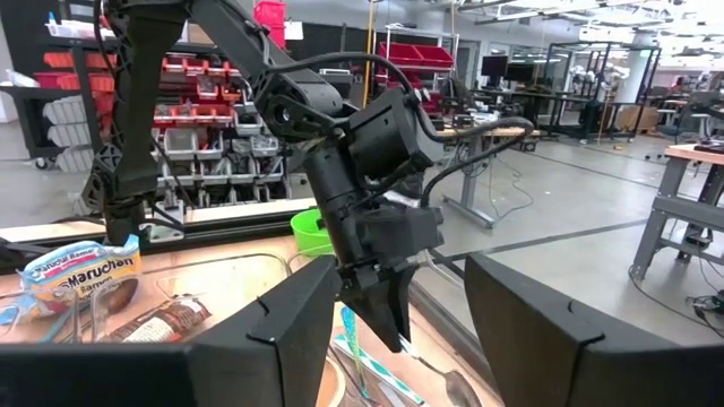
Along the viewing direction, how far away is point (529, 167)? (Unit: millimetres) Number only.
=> 4618
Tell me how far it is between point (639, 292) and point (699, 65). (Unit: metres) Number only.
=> 4.922
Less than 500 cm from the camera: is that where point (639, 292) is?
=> yes
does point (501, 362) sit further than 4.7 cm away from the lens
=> yes
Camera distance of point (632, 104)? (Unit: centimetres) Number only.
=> 522.7
